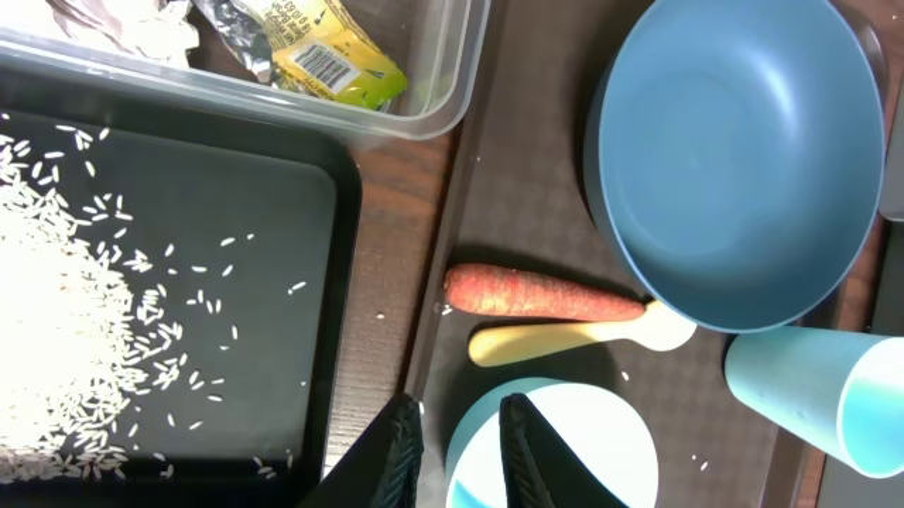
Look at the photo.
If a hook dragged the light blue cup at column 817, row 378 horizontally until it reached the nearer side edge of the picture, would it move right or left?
Right
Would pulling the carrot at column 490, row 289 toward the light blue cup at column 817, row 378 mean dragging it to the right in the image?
Yes
